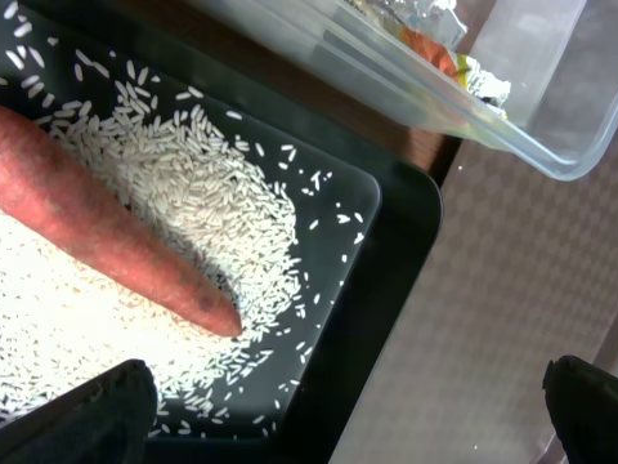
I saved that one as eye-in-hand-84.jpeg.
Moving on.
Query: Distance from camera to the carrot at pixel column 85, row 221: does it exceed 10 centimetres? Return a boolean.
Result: True
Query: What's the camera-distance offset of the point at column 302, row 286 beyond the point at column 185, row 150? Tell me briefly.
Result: That's about 4.3 centimetres.
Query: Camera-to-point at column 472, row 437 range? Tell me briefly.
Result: About 33.1 centimetres.
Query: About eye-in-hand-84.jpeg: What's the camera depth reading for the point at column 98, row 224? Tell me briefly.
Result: The point at column 98, row 224 sits about 15.3 centimetres away.
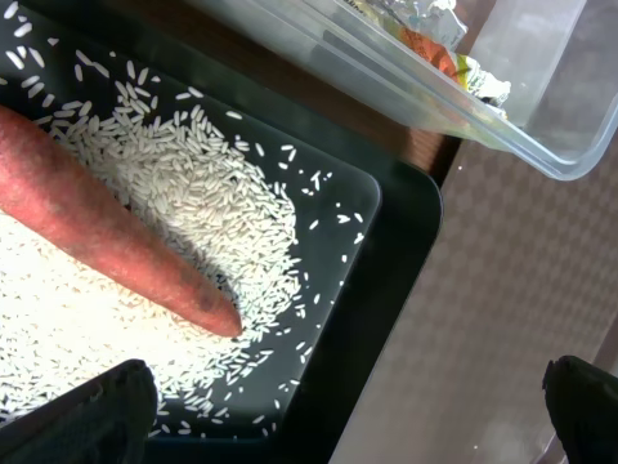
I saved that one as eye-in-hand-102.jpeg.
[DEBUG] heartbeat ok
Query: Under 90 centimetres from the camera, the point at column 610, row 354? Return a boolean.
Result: True
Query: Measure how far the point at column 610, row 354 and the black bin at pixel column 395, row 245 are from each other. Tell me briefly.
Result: Around 32.1 centimetres.
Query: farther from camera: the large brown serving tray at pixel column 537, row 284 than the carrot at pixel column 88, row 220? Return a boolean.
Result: True
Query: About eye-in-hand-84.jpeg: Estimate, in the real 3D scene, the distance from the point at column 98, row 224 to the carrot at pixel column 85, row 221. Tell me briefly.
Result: Roughly 0.4 centimetres in a straight line.
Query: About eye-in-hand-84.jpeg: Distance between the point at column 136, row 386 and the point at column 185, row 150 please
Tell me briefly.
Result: ~11.2 centimetres
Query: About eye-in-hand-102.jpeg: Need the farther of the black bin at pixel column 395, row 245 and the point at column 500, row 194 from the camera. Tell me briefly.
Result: The point at column 500, row 194 is further.
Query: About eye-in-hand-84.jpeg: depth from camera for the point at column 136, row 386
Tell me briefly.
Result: 9.2 centimetres from the camera.
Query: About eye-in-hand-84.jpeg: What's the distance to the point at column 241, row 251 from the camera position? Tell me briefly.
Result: About 20.4 centimetres from the camera.
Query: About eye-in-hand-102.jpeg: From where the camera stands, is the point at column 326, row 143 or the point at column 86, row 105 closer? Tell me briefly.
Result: Closer: the point at column 86, row 105
